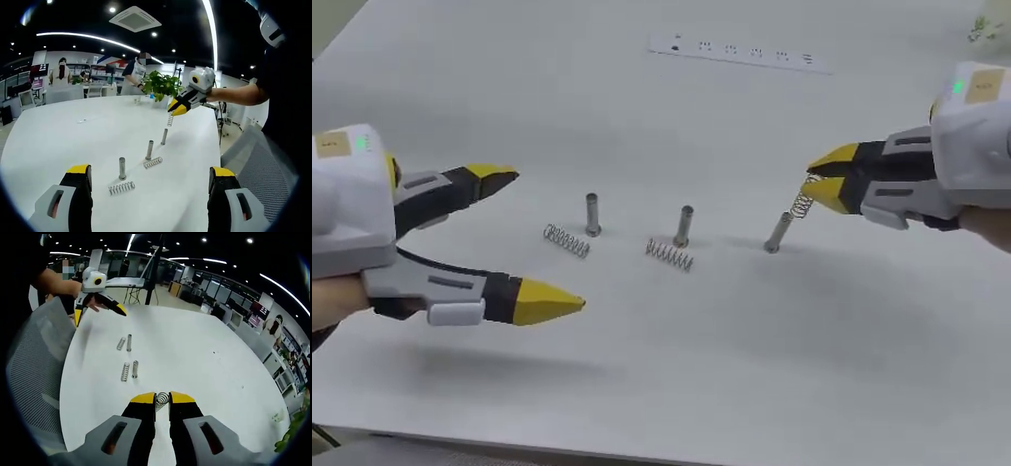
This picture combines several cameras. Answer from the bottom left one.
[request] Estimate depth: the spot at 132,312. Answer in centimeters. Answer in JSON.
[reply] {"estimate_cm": 53.6}
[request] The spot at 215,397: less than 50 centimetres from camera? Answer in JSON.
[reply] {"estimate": true}
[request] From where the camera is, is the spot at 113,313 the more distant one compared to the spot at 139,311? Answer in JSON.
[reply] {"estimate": false}
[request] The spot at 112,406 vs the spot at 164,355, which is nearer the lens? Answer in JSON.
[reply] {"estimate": "spot at 112,406"}
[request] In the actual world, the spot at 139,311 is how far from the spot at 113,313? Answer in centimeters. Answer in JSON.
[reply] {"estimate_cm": 15.2}
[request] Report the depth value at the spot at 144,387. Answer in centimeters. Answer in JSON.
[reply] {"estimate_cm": 23.9}
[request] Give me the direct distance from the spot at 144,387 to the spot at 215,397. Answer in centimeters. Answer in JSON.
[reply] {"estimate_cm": 21.8}
